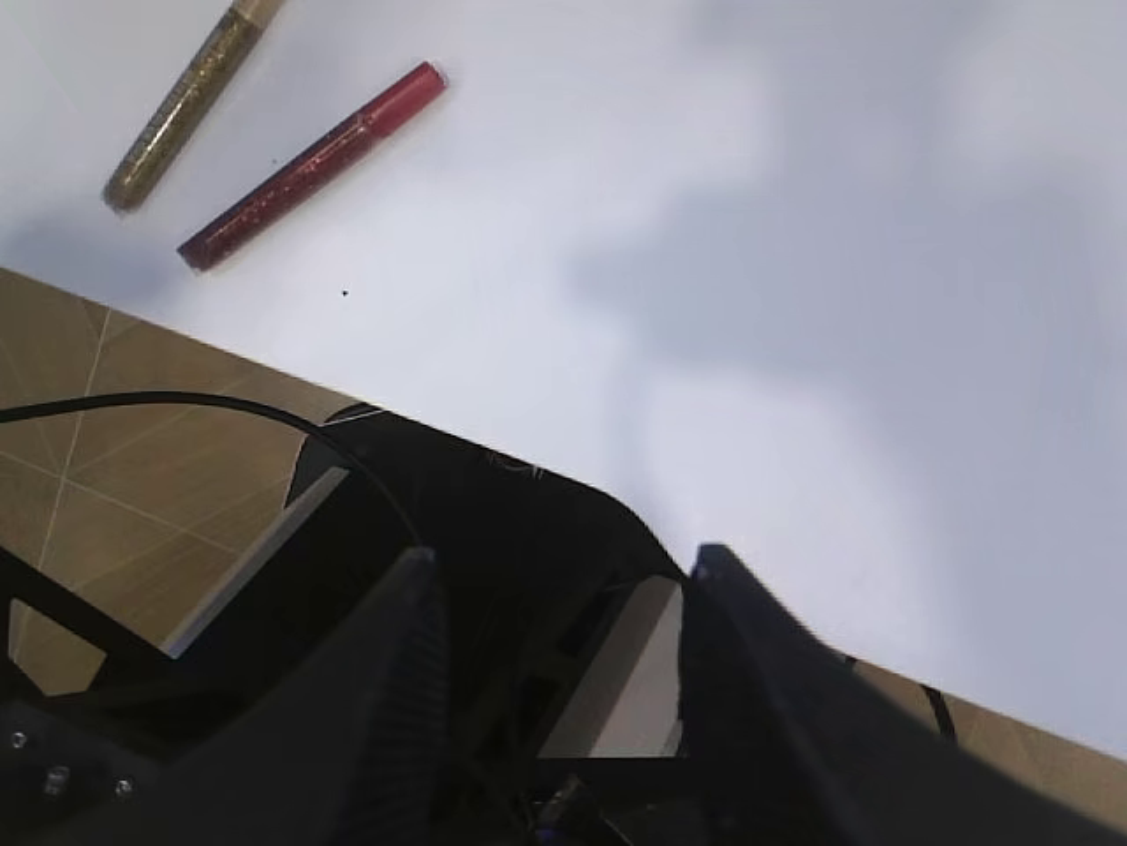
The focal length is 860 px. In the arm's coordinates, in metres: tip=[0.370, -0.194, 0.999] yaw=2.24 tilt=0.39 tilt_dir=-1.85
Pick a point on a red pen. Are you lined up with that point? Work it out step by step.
Red pen: at (374, 122)
Going straight down, the gripper lands at: (679, 398)
Error right in the picture ≈ -0.119 m
Error up in the picture ≈ 0.106 m
Picture right, in the arm's axes = (cos(yaw), sin(yaw)) = (cos(2.24), sin(2.24)) = (-0.620, 0.784)
Picture up, in the arm's axes = (-sin(yaw), cos(yaw)) = (-0.784, -0.620)
Move = error right · picture right + error up · picture up = -0.119 · (-0.620, 0.784) + 0.106 · (-0.784, -0.620) = (-0.009, -0.159) m
Goal = tip + move = (0.370, -0.194) + (-0.009, -0.159) = (0.361, -0.353) m
Distance to move = √((-0.009)² + (-0.159)²) = 0.159 m
Lined up (within 0.02 m)? 0.159 ≥ 0.02, so no
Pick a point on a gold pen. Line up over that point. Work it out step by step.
Gold pen: at (233, 39)
Going straight down, the gripper lands at: (679, 398)
Error right in the picture ≈ -0.180 m
Error up in the picture ≈ 0.141 m
Picture right, in the arm's axes = (cos(yaw), sin(yaw)) = (cos(2.24), sin(2.24)) = (-0.620, 0.784)
Picture up, in the arm's axes = (-sin(yaw), cos(yaw)) = (-0.784, -0.620)
Move = error right · picture right + error up · picture up = -0.180 · (-0.620, 0.784) + 0.141 · (-0.784, -0.620) = (0.001, -0.229) m
Goal = tip + move = (0.370, -0.194) + (0.001, -0.229) = (0.371, -0.423) m
Distance to move = √(0.001² + (-0.229)²) = 0.229 m
Lined up already (within 0.02 m)? 0.229 ≥ 0.02, so no
